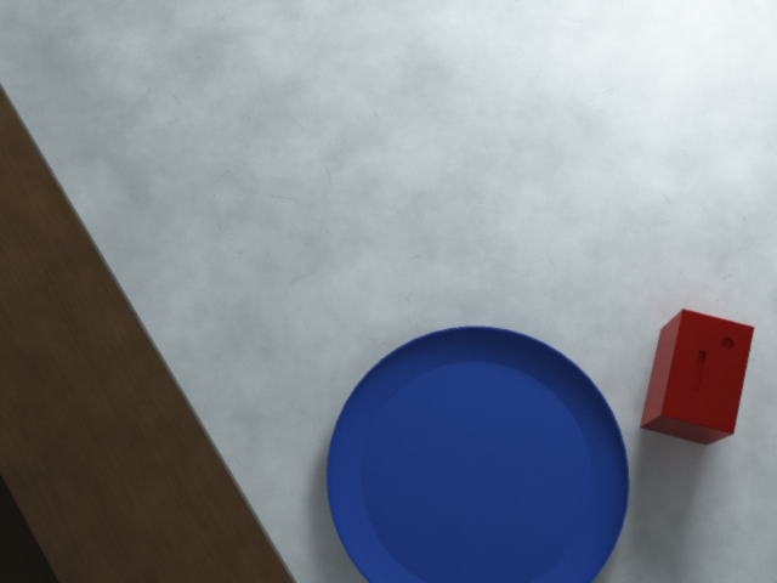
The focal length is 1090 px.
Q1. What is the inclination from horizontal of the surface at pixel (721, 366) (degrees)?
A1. roughly 0 deg

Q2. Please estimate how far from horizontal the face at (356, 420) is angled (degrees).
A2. roughly 25 deg

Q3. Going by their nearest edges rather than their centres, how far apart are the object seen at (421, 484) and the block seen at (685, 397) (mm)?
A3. roughly 15 millimeters

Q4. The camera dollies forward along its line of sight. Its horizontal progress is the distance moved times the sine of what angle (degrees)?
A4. roughly 14 deg

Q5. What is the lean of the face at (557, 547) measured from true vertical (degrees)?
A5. roughly 90 deg

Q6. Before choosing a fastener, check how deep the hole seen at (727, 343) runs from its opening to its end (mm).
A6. roughly 3 millimeters

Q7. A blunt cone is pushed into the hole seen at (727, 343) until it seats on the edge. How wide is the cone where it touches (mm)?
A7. roughly 7 millimeters

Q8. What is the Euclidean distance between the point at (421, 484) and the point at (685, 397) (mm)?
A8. roughly 166 millimeters

